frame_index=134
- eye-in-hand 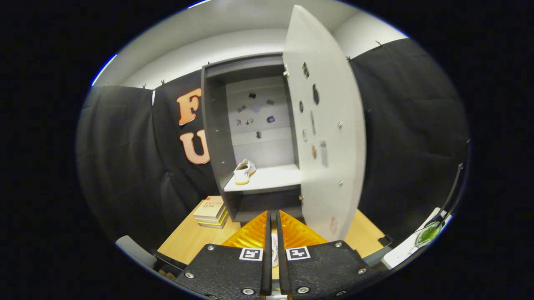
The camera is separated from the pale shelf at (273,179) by 57 cm.
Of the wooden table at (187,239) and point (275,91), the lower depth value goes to the wooden table at (187,239).
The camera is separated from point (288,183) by 52 cm.
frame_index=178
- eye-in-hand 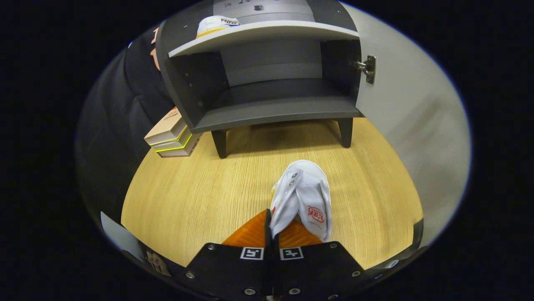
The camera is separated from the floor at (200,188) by 26 cm.
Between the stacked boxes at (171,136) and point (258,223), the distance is 33 cm.
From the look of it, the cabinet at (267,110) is 22 cm from the camera.
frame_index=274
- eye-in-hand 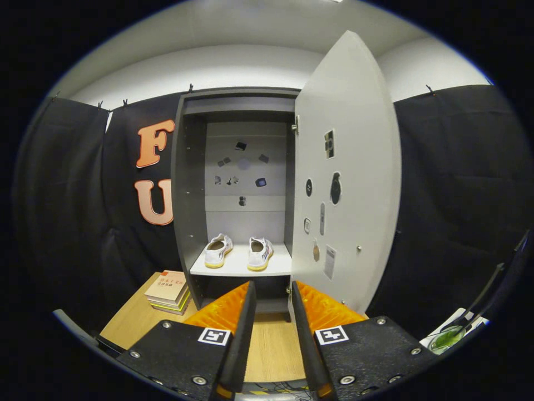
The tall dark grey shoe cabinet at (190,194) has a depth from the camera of 57 cm.
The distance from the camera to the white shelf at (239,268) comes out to 54 cm.
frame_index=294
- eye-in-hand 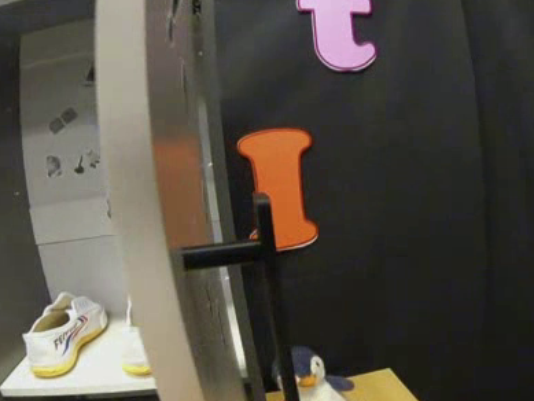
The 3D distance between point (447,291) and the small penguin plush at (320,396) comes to 50 cm.
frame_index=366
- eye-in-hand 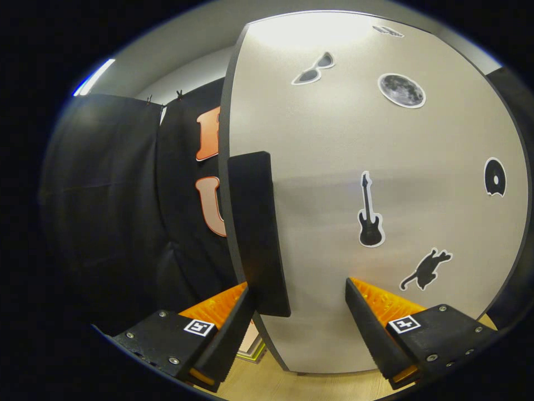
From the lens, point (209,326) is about 7 cm away.
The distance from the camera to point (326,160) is 14 cm.
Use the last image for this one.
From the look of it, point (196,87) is 71 cm from the camera.
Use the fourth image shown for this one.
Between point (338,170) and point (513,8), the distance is 64 cm.
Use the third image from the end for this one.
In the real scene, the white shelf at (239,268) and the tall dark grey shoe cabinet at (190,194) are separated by 32 cm, point to point.
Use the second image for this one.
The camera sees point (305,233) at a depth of 9 cm.
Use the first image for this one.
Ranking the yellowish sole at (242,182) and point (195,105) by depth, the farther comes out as point (195,105).
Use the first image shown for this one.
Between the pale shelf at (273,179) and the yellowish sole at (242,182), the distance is 13 cm.
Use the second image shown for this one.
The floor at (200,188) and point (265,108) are 23 cm apart.
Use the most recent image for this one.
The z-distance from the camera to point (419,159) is 10 cm.
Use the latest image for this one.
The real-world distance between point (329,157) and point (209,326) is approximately 16 cm.
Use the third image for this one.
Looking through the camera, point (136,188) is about 92 cm away.
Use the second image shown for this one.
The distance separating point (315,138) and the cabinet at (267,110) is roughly 16 cm.
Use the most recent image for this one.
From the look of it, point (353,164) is 13 cm from the camera.
